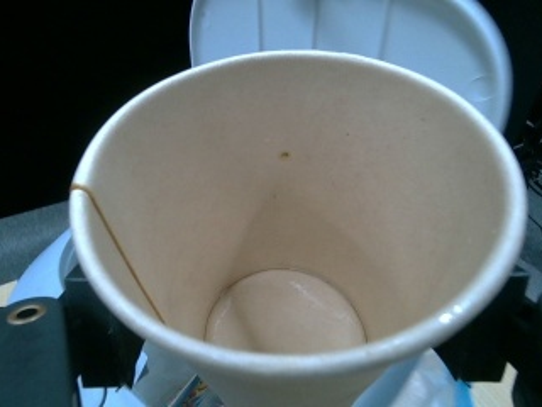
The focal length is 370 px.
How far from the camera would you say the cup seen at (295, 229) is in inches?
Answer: 5.3
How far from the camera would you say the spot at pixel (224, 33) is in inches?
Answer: 8.0
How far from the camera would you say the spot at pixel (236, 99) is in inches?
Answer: 3.6
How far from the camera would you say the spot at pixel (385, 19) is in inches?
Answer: 5.4
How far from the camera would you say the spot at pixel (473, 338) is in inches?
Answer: 2.9
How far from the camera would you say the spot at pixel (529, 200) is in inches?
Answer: 62.3
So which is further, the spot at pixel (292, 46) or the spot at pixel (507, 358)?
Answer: spot at pixel (292, 46)
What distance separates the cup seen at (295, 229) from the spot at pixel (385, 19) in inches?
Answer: 3.3
